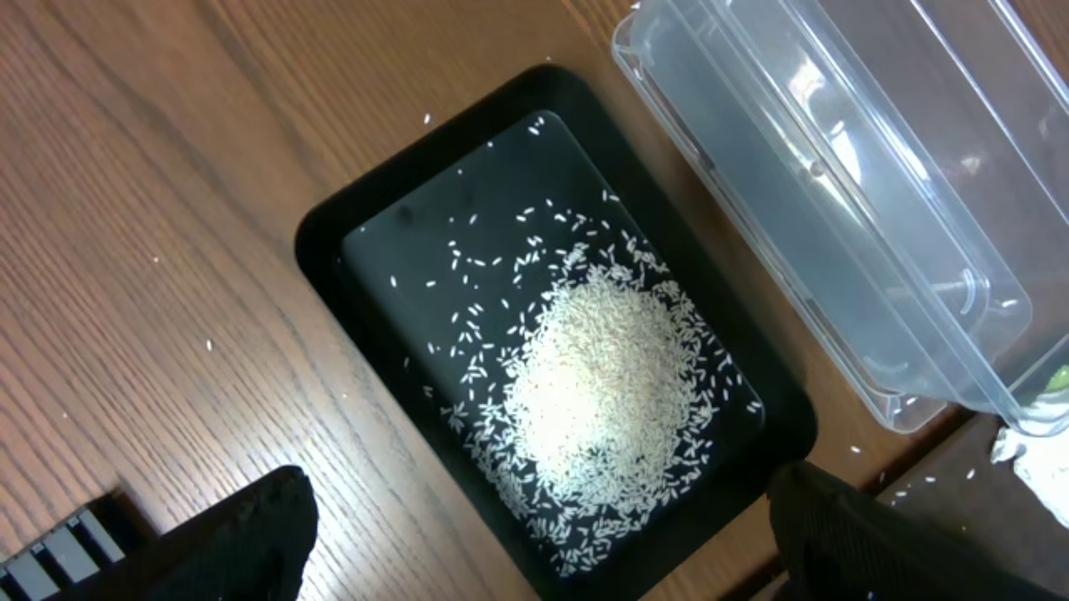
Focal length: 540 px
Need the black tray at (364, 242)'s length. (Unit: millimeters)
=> 287 mm
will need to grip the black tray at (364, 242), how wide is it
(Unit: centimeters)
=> 19.8 cm
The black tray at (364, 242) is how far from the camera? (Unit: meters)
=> 0.319 m
